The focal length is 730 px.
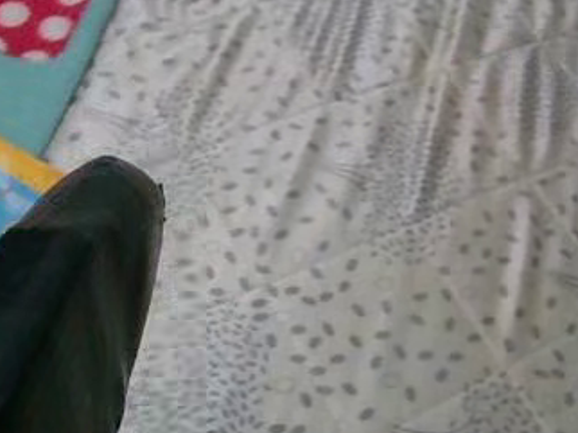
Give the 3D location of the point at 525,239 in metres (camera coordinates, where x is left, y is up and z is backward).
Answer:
(-0.152, -0.015, -0.465)

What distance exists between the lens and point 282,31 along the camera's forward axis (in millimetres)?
510

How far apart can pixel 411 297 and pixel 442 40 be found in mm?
212

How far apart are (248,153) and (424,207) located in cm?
11.6

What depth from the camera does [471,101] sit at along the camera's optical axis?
1.681ft

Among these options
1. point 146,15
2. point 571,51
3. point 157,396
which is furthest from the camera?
point 571,51

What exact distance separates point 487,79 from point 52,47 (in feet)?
0.99

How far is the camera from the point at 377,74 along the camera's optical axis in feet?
1.66

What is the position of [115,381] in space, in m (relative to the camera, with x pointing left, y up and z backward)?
(0.020, -0.019, -0.087)

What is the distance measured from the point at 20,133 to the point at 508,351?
309 mm

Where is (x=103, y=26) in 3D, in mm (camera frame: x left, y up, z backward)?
(121, 124, -475)

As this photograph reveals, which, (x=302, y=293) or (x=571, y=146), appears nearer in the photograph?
(x=302, y=293)

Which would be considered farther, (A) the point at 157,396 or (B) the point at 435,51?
(B) the point at 435,51

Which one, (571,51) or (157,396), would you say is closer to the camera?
(157,396)

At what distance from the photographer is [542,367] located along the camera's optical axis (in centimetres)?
42.4

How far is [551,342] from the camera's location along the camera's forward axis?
1.422 feet

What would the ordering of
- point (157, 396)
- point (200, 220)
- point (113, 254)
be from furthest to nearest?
point (200, 220), point (157, 396), point (113, 254)

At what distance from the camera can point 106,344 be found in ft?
0.26

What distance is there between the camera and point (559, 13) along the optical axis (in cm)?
57.9

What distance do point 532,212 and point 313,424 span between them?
8.07 inches

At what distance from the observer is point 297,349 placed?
402 mm

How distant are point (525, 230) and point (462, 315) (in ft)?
0.26

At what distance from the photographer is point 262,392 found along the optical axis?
1.273 feet
